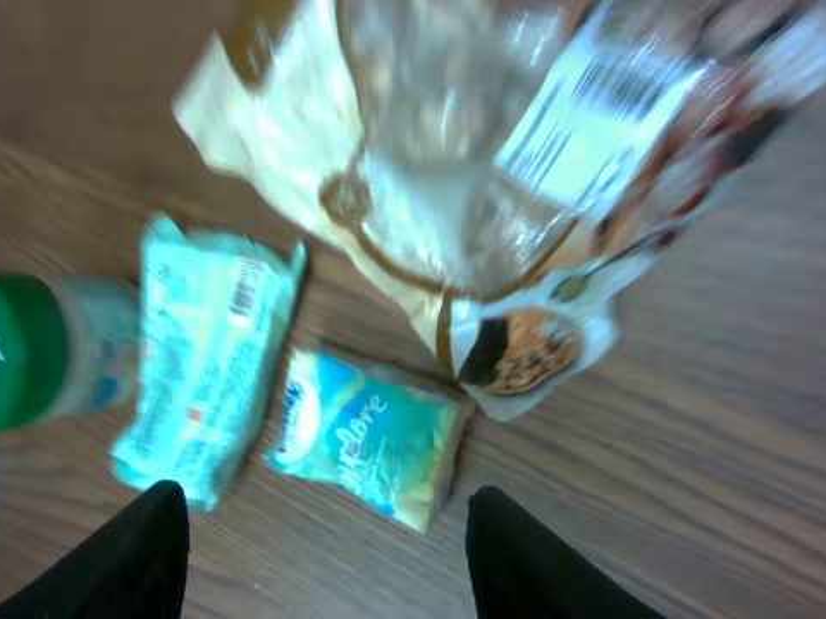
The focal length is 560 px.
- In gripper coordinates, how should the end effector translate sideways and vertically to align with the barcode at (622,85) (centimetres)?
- right by 8.7 centimeters and up by 6.3 centimeters
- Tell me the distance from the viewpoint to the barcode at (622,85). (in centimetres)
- roughly 16.7 centimeters
